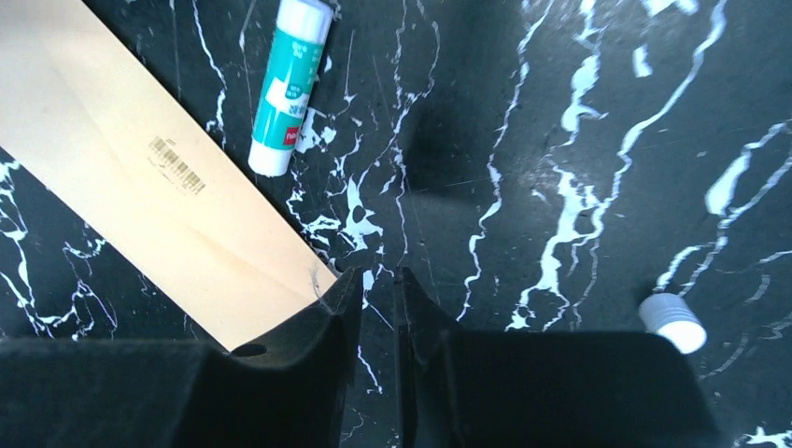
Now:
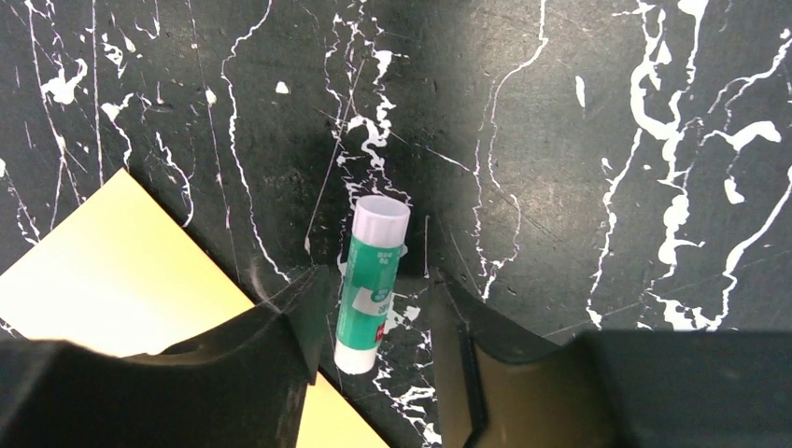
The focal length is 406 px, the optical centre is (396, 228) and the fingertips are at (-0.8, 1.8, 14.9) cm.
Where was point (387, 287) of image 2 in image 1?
[299, 86]
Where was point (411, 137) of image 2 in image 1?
out of view
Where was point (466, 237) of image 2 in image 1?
[386, 62]
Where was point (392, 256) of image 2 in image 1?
[307, 52]
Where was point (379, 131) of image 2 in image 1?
out of view
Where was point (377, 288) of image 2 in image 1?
[290, 82]
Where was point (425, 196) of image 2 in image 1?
[354, 11]
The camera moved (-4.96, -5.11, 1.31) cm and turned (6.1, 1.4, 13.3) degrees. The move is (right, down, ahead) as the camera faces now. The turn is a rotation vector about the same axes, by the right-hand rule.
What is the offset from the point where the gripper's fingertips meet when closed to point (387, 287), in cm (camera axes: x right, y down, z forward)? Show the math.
In image 1: (299, 86)
Lens distortion: small
Without the rotation = (299, 86) rotated by (-6.1, -1.4, -13.3) degrees = (267, 158)
Shift in y = 158 - 287 = -129 px
Pixels from centre = 158 - 228 = -70 px
Depth = (focal length * move down - pixels from centre * move ahead) / shift = (406 * (-5.11) - (-70) * 1.31) / (-129) = (-2074.66 - (-91.7)) / (-129) = -1982.96 / (-129) = 15.4 cm
Right of the camera = (x - centre x) * depth / focal length = (387 - 396) * 15.4 / 406 = -0.3 cm
Down from the camera = (y - centre y) * depth / focal length = (287 - 228) * 15.4 / 406 = 2.2 cm
From the fingertips = (right, down, depth) - fingertips = (-0.3, 2.2, 15.4) - (-0.8, 1.8, 14.9) = (0.5, 0.4, 0.5) cm
Between the fingers? yes
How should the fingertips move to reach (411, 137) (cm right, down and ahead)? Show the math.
In image 1: out of view, so can't triangulate
Depth by eye ~ 14.6 cm
Right of the camera = (x - centre x) * depth / focal length = (411 - 396) * 14.6 / 406 = 0.5 cm
Down from the camera = (y - centre y) * depth / focal length = (137 - 228) * 14.6 / 406 = -3.3 cm
From the fingertips = (right, down, depth) - fingertips = (0.5, -3.3, 14.6) - (-0.8, 1.8, 14.9) = (1.3, -5.1, -0.3) cm
Between the fingers? no
